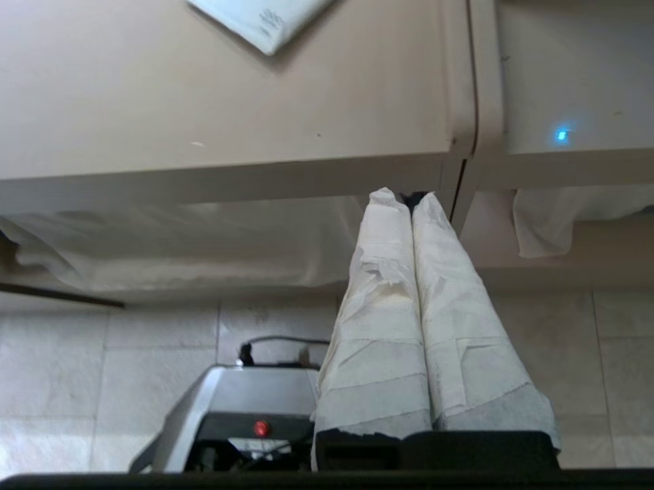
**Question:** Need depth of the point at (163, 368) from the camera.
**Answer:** roughly 124.7 cm

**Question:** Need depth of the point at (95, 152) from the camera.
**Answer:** roughly 33.3 cm

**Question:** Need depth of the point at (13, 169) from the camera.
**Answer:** roughly 34.4 cm

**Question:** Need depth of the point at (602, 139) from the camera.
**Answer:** roughly 26.1 cm

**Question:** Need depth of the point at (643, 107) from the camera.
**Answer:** roughly 26.0 cm

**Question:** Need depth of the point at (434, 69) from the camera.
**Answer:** roughly 29.4 cm

